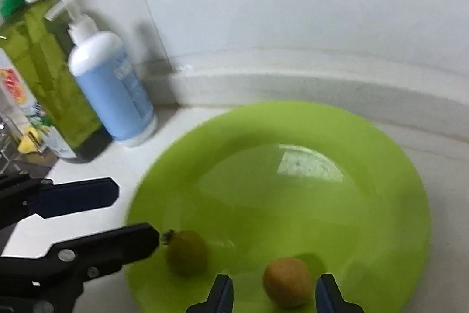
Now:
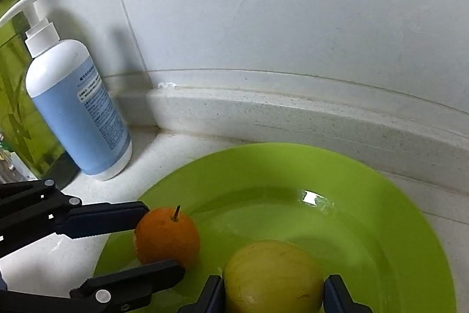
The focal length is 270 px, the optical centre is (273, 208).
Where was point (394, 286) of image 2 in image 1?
[372, 192]
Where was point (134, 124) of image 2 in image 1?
[156, 103]
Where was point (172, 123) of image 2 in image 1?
[190, 98]
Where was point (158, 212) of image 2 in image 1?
moved
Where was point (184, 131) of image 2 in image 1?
[200, 104]
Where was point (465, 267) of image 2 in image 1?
[437, 185]
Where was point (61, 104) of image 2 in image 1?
[102, 82]
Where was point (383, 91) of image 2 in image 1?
[353, 56]
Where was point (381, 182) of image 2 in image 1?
[357, 122]
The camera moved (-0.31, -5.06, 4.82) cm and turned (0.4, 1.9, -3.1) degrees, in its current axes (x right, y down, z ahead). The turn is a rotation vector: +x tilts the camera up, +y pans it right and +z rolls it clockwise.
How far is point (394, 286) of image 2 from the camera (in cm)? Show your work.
Match in image 1: (372, 192)
Lens distortion: too large to triangulate
Depth ~ 13.8 cm
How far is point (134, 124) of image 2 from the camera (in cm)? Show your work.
Match in image 1: (156, 103)
Lens distortion: too large to triangulate
Depth ~ 25.9 cm
